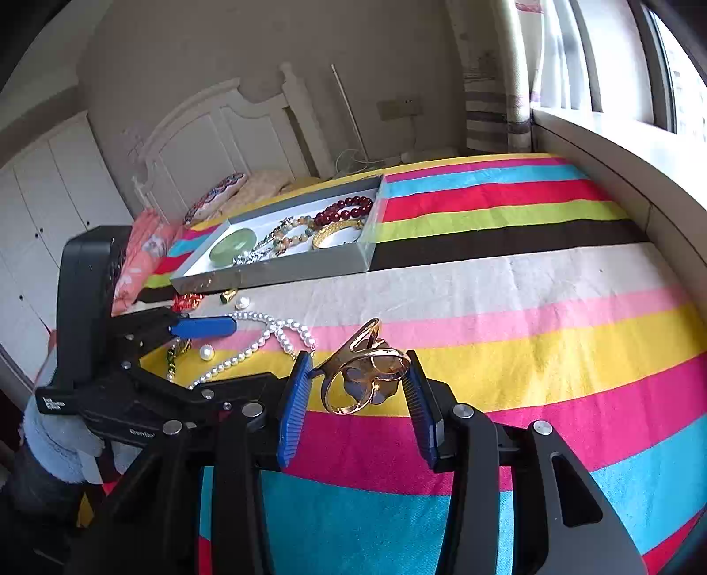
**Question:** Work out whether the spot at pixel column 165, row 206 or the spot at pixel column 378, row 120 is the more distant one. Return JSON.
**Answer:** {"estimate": "spot at pixel column 165, row 206"}

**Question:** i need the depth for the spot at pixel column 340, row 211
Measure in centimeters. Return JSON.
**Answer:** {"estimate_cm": 36.2}

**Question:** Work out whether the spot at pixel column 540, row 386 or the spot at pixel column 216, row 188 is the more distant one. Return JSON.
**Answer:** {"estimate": "spot at pixel column 216, row 188"}

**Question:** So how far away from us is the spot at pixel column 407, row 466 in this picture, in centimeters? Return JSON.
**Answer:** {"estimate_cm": 11.4}

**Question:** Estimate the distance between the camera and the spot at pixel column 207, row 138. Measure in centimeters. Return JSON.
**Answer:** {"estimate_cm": 111.6}

